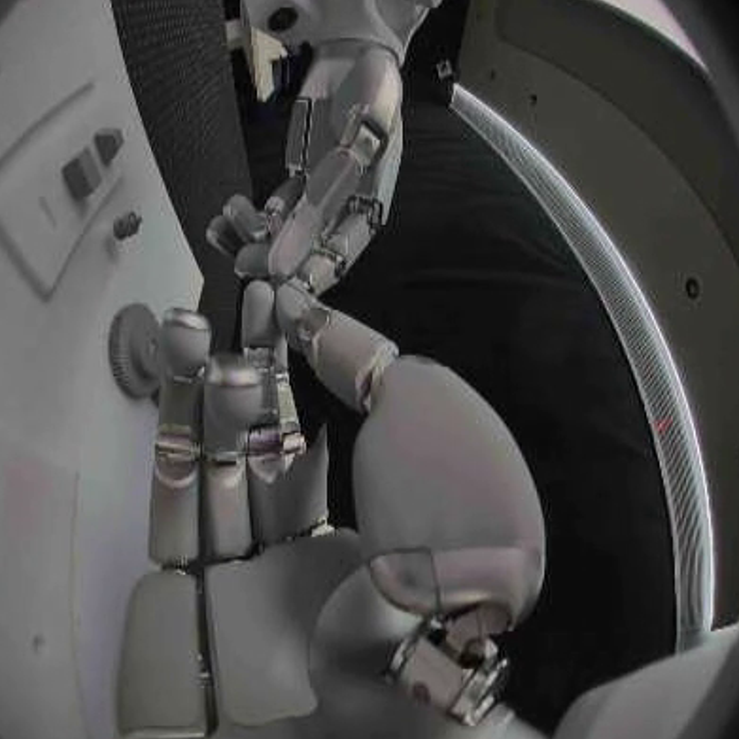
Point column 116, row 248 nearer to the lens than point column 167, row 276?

yes

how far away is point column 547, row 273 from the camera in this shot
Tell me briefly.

Close to 102.7 centimetres.

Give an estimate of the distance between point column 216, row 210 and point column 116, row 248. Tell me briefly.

Around 25.2 centimetres.

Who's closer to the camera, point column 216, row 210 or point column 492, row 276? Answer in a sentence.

Point column 216, row 210 sits closer.

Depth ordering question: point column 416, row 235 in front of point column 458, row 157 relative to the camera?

yes

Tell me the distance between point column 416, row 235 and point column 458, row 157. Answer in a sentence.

My estimate is 93.9 centimetres.

